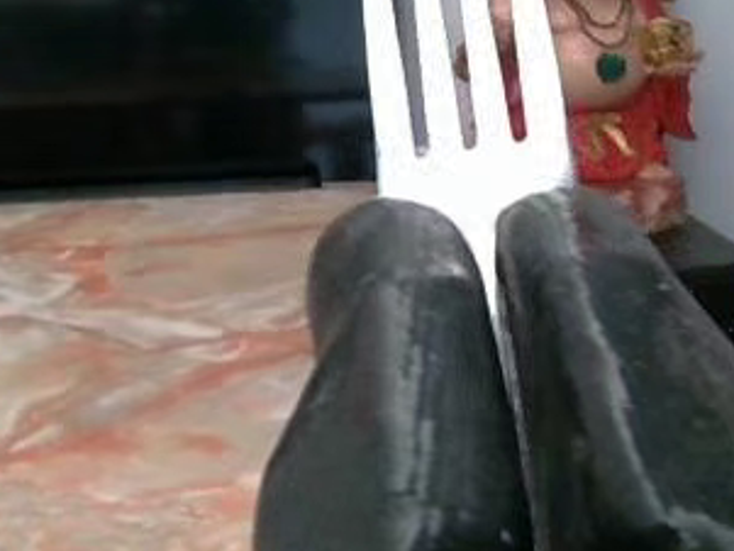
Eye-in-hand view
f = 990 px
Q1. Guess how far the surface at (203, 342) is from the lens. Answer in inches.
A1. Roughly 18.8 inches.

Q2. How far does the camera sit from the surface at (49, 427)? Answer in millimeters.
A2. Around 403 millimeters.

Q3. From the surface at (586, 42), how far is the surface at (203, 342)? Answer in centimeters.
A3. approx 58.4 centimeters

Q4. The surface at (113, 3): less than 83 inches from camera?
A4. yes

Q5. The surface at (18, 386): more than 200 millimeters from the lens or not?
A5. yes

